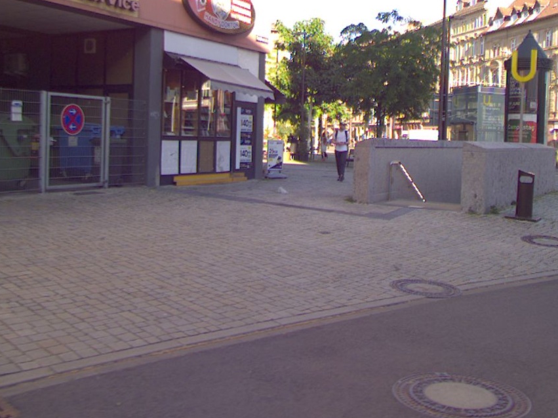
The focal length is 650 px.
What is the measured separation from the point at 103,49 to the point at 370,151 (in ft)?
22.4

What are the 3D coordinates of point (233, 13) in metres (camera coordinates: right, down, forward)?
(-1.19, -4.92, 16.65)

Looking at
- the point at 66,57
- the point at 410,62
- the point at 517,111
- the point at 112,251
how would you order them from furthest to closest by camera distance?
the point at 410,62 > the point at 517,111 > the point at 66,57 > the point at 112,251

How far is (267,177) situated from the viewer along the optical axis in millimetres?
18194

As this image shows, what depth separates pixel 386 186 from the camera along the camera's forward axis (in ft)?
48.3

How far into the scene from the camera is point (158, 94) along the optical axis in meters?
14.9

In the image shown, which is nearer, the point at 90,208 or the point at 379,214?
the point at 90,208

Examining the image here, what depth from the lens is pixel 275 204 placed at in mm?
12556

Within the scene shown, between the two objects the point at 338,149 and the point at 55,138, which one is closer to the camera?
the point at 55,138

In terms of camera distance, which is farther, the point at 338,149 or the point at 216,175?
the point at 338,149

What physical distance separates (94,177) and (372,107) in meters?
17.9

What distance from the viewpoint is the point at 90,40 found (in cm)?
1551

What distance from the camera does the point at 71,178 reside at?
568 inches

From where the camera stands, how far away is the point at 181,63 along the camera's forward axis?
49.8 ft

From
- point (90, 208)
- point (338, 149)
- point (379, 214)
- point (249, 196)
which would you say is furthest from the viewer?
point (338, 149)

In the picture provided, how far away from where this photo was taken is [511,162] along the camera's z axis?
47.6 ft

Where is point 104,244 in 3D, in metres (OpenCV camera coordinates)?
(-2.13, 0.41, 8.02)

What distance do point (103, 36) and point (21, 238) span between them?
8699mm

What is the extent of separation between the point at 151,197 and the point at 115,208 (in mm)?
1619

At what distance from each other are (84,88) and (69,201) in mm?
5602

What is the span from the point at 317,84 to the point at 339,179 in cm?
1978

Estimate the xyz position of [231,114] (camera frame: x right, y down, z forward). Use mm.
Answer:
(-1289, -2473, 17414)

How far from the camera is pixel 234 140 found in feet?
57.8
